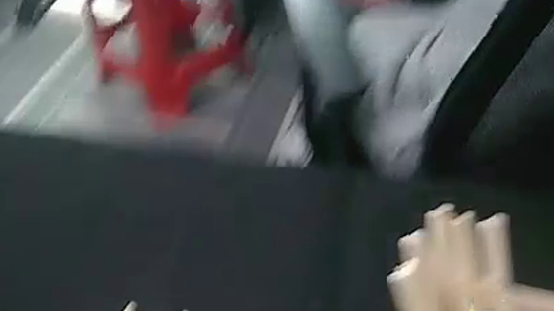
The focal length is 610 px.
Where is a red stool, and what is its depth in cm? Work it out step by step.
Pixel: (162, 18)
Opposite edges: (97, 50), (236, 25)
Apparent span = √((236 - 97)² + (50 - 25)²) = 141 px
Actual span ≈ 35.7 cm
Depth = focal length × actual span / apparent span = 610 × 35.7 / 141 = 154.4 cm
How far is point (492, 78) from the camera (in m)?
0.499
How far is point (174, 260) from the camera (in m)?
0.423
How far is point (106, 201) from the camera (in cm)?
45.5
